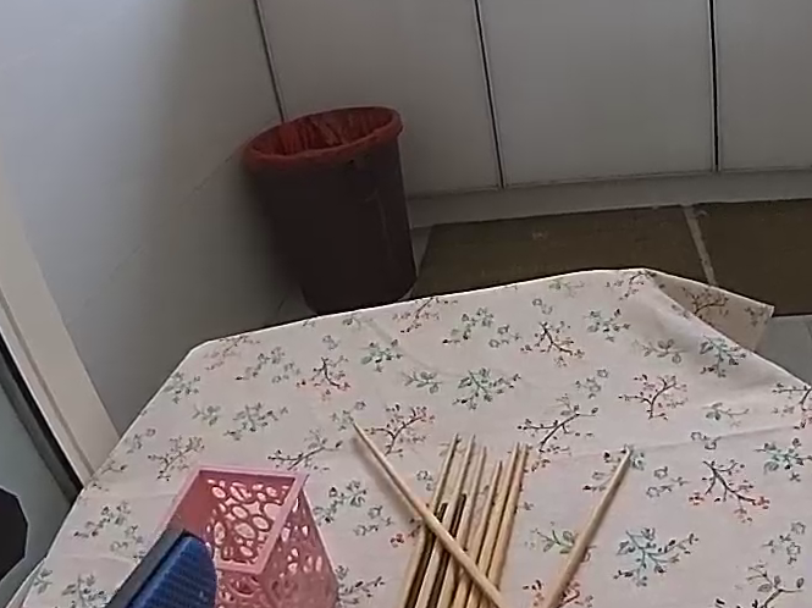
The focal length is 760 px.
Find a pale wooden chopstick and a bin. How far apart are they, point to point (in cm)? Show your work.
Pale wooden chopstick: at (554, 597), depth ≈ 43.2 cm
Bin: at (324, 172), depth ≈ 109.5 cm
Offset across the image ≈ 50.6 cm
Depth offset = 109.5 − 43.2 = 66.3 cm
Straight-line distance = √(offset across the image² + depth offset²) = √(50.6² + 66.3²) = 83.4 cm
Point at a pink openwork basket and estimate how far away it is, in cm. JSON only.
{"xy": [276, 580], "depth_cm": 37.0}
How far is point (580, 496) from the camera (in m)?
0.504
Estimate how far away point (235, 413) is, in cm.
63.1
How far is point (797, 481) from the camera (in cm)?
48.3
